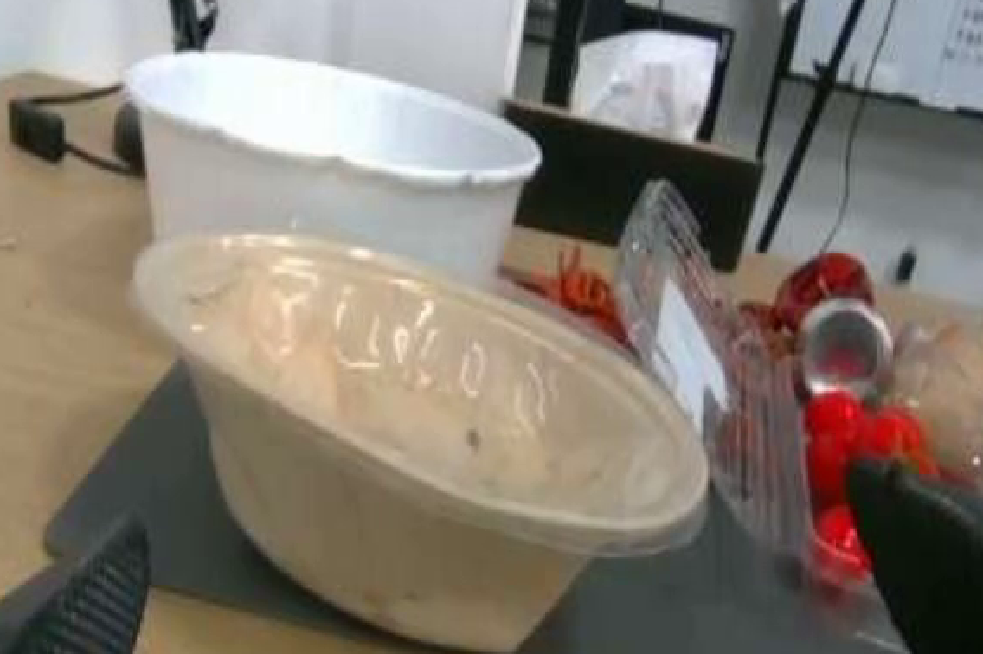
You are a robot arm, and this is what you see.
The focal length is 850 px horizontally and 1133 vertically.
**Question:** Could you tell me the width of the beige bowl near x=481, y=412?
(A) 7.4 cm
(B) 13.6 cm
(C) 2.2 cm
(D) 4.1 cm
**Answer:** B

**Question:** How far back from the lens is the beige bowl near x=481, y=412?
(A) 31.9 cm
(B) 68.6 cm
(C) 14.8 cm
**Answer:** A

